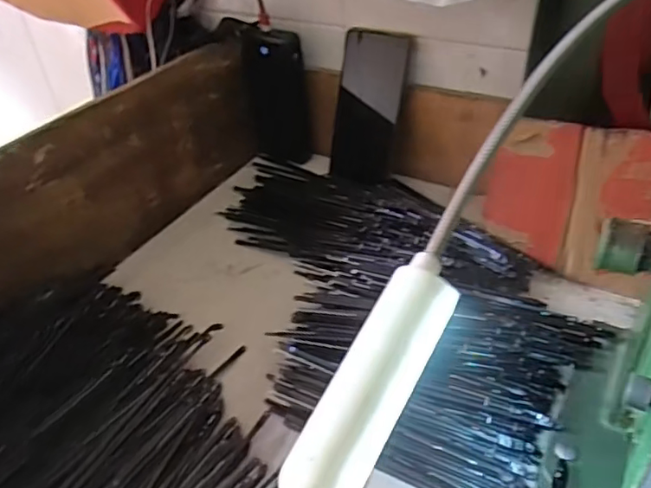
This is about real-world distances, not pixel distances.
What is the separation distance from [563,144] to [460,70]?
16.4 centimetres

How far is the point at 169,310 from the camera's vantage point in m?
0.51

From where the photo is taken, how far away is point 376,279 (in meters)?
0.49

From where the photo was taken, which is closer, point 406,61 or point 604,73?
point 604,73

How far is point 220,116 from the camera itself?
666mm

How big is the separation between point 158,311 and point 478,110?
365mm

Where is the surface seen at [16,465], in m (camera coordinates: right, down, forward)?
(-0.201, 0.145, 0.372)

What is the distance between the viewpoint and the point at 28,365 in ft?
1.38

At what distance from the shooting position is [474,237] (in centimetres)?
53.8

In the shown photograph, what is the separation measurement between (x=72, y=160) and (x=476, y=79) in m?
0.39

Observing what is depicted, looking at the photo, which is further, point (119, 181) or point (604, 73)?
point (119, 181)

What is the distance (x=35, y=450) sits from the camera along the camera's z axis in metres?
0.38

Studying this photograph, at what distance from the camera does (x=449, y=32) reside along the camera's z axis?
0.57m

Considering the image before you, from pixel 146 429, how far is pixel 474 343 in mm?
247

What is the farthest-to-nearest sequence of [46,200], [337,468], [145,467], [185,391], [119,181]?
[119,181], [46,200], [185,391], [145,467], [337,468]

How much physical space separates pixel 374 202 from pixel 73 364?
12.44 inches

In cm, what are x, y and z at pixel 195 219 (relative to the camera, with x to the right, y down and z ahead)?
(-14.2, -2.7, 62.4)

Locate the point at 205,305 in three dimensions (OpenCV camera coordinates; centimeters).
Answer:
(-10.9, 5.6, 52.1)

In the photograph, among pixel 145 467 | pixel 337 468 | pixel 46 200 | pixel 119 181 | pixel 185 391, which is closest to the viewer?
pixel 337 468

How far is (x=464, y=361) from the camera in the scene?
0.42 m

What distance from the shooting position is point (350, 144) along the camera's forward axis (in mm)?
643

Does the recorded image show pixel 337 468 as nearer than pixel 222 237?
Yes

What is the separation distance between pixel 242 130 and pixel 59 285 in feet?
1.00
